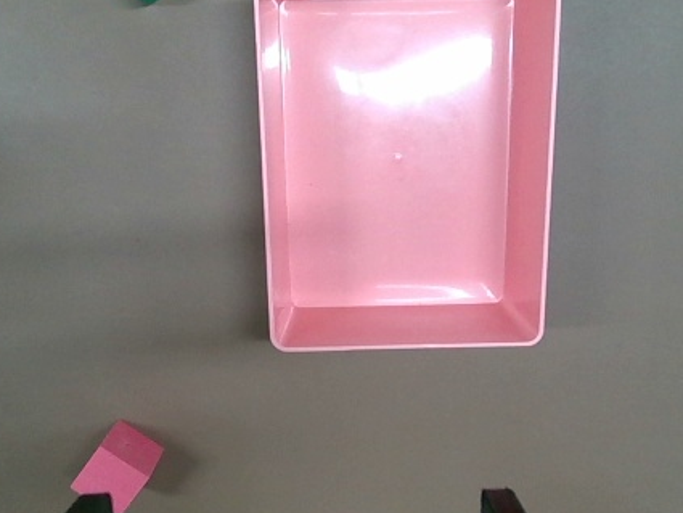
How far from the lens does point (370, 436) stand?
26.69 inches

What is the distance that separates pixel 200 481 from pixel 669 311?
540 millimetres

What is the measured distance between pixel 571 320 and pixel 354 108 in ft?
1.027

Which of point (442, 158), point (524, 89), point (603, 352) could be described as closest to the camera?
point (524, 89)

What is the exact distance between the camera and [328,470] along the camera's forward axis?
0.687m

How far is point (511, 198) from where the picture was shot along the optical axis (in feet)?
1.994

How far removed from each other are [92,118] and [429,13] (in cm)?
33.7

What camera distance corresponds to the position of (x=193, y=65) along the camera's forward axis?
59.4 cm

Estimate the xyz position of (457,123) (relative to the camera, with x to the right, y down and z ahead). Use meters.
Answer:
(0.112, -0.129, 0.604)

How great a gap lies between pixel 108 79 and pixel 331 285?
0.967ft

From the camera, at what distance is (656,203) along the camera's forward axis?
0.621m

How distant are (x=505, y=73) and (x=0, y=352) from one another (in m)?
0.592

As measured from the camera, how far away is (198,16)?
58.5 centimetres

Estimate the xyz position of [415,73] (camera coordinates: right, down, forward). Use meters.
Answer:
(0.070, -0.173, 0.594)

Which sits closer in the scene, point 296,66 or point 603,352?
point 296,66

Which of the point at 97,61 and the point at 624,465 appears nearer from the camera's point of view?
the point at 97,61

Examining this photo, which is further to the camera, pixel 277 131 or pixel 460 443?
pixel 460 443

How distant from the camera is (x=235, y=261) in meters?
0.634

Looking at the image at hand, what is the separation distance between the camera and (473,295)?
642 mm

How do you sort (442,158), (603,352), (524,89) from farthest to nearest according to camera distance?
(603,352), (442,158), (524,89)

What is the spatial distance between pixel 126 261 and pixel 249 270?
12.7cm

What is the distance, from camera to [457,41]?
58.7 cm

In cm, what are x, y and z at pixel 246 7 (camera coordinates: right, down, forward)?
(-8.8, -23.2, 58.3)
